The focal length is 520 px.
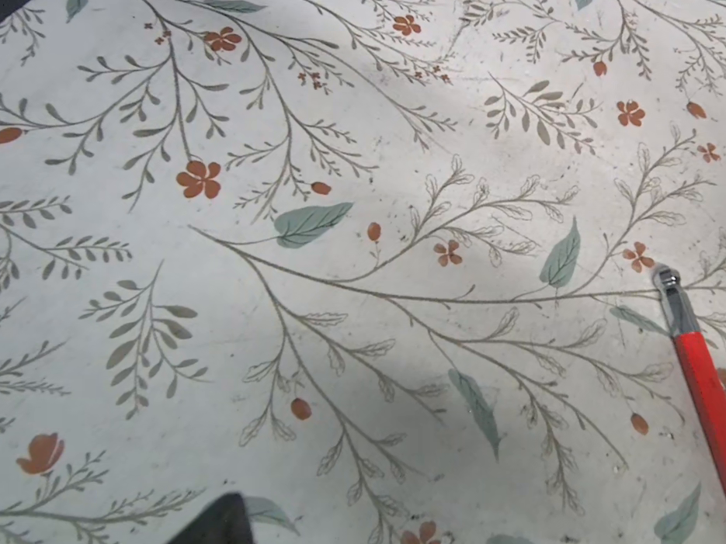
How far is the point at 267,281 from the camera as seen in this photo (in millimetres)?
230

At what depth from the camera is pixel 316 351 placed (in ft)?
0.71

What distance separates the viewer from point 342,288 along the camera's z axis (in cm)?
22.6

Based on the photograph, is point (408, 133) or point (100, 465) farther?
point (408, 133)

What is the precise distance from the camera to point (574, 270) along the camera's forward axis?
0.22 m

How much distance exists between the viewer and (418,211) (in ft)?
0.78

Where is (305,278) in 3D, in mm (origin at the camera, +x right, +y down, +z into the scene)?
(-20, 2, 229)

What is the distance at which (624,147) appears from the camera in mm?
239

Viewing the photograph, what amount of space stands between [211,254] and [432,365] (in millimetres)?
99

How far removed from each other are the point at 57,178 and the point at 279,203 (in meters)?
0.09

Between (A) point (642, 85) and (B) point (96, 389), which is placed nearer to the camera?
(B) point (96, 389)

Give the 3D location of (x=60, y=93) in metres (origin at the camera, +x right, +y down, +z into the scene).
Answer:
(-0.128, -0.076, 0.273)

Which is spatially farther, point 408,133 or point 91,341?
point 408,133

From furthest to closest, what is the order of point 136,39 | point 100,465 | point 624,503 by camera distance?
point 136,39, point 100,465, point 624,503

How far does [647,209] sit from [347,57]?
0.547 ft

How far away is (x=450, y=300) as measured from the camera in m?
0.22

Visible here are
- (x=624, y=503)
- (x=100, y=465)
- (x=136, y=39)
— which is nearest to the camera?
(x=624, y=503)

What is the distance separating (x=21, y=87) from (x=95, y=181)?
60 millimetres

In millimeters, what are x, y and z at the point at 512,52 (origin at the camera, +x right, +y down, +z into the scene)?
(80, -112, 267)

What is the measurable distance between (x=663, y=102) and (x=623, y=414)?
0.16 meters

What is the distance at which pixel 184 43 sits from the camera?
0.28m

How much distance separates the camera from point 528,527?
185 millimetres

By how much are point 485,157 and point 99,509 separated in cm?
18.8
